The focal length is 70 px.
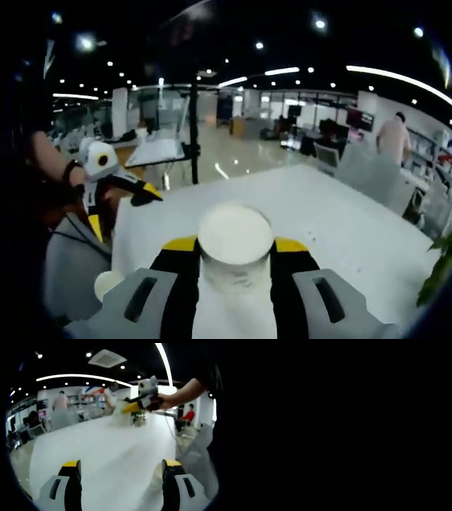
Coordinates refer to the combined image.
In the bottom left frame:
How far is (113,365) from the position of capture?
1.925 meters

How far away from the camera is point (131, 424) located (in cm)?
90.1

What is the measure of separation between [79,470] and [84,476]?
0.227 meters

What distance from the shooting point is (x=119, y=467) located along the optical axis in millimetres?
306

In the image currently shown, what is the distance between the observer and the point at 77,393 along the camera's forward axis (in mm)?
3975

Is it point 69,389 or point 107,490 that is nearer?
point 107,490

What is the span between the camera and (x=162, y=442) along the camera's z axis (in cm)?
49.0

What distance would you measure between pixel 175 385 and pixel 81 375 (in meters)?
5.592

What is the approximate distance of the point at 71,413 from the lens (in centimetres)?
92.5

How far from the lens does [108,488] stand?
0.660 ft

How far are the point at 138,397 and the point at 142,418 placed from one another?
571mm

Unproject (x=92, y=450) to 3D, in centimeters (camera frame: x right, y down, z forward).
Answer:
(-16.4, 12.9, 41.9)

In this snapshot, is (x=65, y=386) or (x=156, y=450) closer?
(x=156, y=450)

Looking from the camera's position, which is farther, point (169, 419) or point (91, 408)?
point (91, 408)

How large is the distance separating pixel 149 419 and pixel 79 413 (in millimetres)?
2507

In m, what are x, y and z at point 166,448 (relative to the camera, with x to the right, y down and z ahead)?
(0.313, 0.129, 0.411)

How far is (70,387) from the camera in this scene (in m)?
3.494
